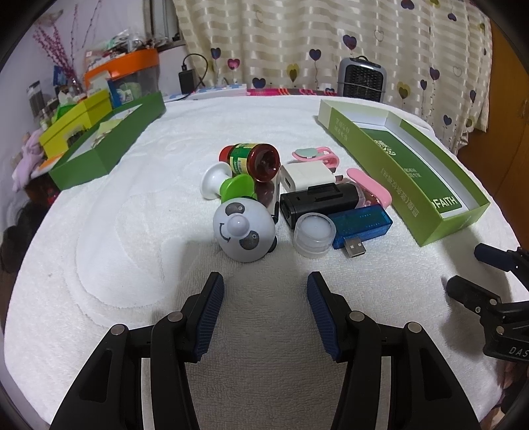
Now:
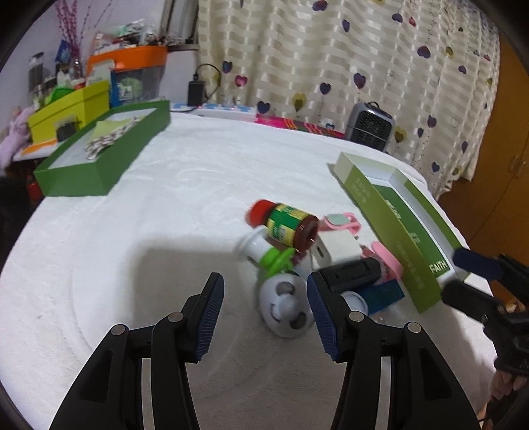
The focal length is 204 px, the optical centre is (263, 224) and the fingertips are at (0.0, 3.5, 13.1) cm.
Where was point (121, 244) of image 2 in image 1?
[115, 204]
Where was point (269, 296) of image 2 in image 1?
[219, 217]
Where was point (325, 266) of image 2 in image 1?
[290, 192]
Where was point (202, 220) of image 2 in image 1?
[182, 175]
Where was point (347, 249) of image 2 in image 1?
[315, 176]
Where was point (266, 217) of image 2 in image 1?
[229, 156]
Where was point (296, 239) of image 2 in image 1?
[249, 166]
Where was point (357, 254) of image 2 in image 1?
[328, 181]
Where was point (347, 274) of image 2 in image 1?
[311, 196]
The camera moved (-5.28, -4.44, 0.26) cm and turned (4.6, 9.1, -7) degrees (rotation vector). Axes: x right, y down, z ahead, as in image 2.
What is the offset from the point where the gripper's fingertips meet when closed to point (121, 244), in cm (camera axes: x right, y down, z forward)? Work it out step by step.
Match in image 1: (115, 204)
Lens distortion: too large to triangulate
Depth by eye ~ 14.1 cm
Right of the camera ~ -12.0 cm
Down from the camera ~ 1.7 cm
Offset = (right, down, depth) - fingertips = (-12.0, 1.7, 14.1) - (0.0, 3.5, 13.1) = (-12.0, -1.8, 1.0) cm
If I closed now, would that point be between the fingertips? no
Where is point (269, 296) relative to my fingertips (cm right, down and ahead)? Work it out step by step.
Match in image 1: (219, 217)
Lens distortion: small
Without the rotation = (219, 217) rotated by (-4.6, -9.1, 7) degrees = (184, 226)
Shift in x = 184 - 269 = -85 px
Pixels from centre = 184 - 263 = -79 px
Depth = (focal length * move right - pixels from centre * move ahead) / shift = (204 * (-5.28) - (-79) * 0.26) / (-85) = (-1077.12 - (-20.54)) / (-85) = -1056.58 / (-85) = 12.4 cm
Right of the camera ~ 0.4 cm
Down from the camera ~ 4.6 cm
Offset = (right, down, depth) - fingertips = (0.4, 4.6, 12.4) - (0.0, 3.5, 13.1) = (0.4, 1.1, -0.7) cm
If I closed now, would that point be between the fingertips? yes
